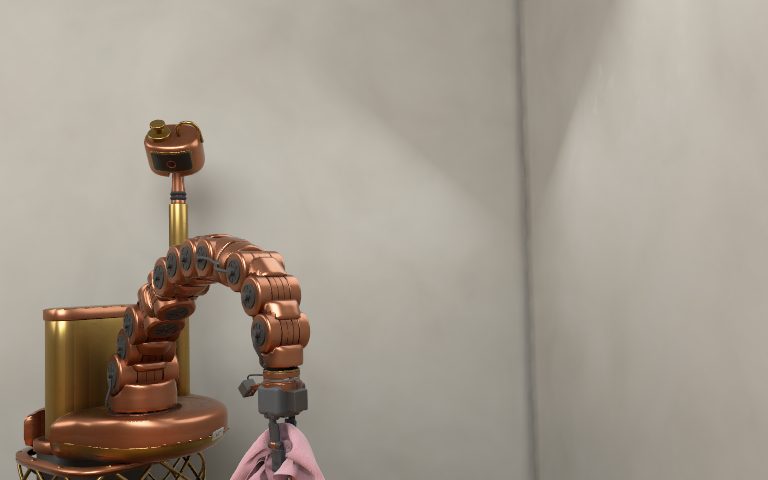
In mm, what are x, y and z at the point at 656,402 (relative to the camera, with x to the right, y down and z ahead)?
(570, 340, 1489)

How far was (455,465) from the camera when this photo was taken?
2.219 metres

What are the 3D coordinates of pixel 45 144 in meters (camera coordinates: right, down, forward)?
(-1.001, -0.282, 2.106)

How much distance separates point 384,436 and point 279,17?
4.393 ft

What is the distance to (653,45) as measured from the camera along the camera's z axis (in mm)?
1476

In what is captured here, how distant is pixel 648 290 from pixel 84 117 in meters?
1.648

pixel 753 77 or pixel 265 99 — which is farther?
pixel 265 99

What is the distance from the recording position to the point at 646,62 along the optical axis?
150.6 cm

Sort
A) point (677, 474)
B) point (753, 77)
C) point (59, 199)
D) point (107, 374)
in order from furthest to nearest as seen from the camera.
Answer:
point (59, 199) > point (107, 374) > point (677, 474) > point (753, 77)

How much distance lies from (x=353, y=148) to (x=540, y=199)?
0.596m

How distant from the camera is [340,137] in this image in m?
2.222

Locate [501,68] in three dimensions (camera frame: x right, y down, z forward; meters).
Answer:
(0.380, -0.555, 2.302)

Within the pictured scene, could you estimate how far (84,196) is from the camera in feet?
6.932

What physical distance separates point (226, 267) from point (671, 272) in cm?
87.0

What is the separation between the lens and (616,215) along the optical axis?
5.432 ft

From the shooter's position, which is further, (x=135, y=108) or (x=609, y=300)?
(x=135, y=108)

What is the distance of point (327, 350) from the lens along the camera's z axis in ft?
7.167

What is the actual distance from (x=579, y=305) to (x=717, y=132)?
0.718m

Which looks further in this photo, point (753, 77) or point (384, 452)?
point (384, 452)

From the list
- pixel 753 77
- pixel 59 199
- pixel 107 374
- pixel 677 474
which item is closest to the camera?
pixel 753 77

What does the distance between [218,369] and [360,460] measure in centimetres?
51.5

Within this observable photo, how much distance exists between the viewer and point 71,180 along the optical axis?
2.110 m

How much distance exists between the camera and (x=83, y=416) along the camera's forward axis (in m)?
1.691
